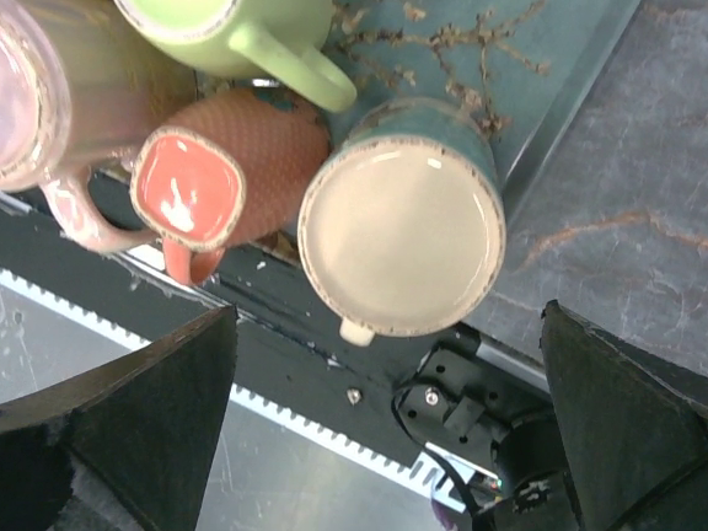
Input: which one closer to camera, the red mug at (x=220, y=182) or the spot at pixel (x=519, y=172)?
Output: The closer one is the red mug at (x=220, y=182).
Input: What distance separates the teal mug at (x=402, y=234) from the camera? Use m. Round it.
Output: The camera is 0.19 metres from the teal mug at (x=402, y=234).
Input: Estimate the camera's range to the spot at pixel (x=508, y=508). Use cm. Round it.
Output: 26 centimetres, roughly.
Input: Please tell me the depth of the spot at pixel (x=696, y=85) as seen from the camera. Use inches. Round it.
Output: It's about 11 inches away.
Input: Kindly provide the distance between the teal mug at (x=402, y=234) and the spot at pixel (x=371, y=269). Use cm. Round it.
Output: Roughly 2 centimetres in a straight line.
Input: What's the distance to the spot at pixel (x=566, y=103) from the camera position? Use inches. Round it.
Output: I'd estimate 11 inches.
